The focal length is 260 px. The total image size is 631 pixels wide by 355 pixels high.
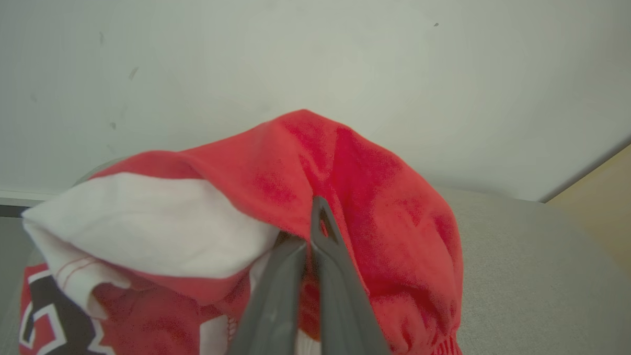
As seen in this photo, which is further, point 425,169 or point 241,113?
point 425,169

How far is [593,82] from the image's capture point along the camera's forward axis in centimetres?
40.1

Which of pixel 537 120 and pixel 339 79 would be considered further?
pixel 537 120

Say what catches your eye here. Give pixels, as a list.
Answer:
- clothing (349,187)

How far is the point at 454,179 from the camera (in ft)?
1.768

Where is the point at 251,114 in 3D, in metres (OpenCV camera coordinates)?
(-0.094, -0.092, 0.378)

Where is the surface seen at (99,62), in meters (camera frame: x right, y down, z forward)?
(-0.257, -0.137, 0.303)

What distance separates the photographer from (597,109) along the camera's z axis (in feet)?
1.477

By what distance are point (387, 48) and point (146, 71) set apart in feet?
0.997

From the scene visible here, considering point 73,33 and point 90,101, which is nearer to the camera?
point 73,33

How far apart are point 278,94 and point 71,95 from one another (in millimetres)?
266

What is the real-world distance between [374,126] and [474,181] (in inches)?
11.84

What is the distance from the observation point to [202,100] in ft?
1.163

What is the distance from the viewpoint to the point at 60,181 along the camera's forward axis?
1.347 feet

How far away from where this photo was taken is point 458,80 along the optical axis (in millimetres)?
378

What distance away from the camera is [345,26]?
1.028ft

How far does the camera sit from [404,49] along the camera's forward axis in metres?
0.340

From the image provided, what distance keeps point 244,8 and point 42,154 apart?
0.379m
